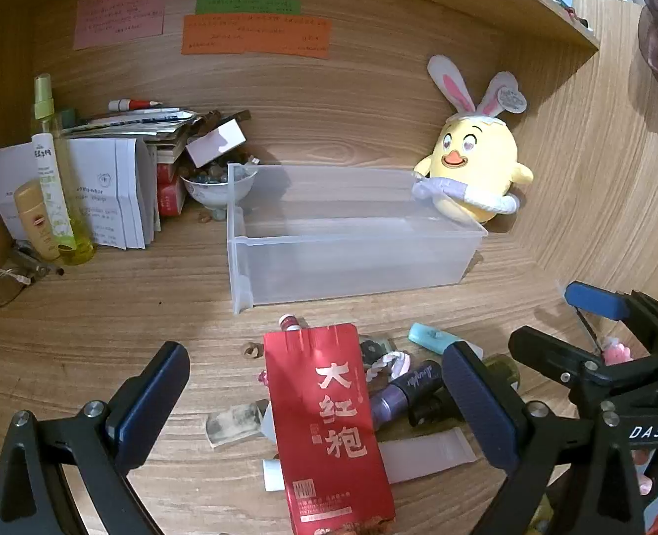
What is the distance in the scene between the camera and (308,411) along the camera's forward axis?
15.0cm

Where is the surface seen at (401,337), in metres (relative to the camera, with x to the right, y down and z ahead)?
(0.066, 0.063, 0.264)

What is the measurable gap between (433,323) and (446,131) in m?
0.317

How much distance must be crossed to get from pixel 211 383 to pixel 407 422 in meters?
0.146

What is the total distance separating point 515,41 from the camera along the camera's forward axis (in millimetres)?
343

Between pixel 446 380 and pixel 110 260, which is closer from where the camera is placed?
pixel 446 380

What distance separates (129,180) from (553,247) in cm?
56.0

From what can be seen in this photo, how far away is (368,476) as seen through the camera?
0.134 m

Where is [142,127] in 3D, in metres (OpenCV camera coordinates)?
(-0.197, -0.149, 0.254)

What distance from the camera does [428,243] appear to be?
0.275 m

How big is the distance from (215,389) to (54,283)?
235mm

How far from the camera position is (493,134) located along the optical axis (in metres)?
0.369

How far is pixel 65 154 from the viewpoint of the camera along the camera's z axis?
206 mm

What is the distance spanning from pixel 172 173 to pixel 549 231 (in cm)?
53.7

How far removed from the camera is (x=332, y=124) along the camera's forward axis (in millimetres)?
433

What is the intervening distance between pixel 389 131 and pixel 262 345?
396 millimetres

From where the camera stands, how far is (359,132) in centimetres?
45.1

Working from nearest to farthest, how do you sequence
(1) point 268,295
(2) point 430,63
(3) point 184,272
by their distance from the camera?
1. (1) point 268,295
2. (3) point 184,272
3. (2) point 430,63

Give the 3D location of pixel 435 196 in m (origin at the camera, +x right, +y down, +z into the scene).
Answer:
(0.138, -0.090, 0.367)

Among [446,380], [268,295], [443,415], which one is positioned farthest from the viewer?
[268,295]

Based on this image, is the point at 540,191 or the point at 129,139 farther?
the point at 540,191

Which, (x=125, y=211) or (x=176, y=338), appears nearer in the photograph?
(x=176, y=338)

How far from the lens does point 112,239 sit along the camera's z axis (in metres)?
0.287
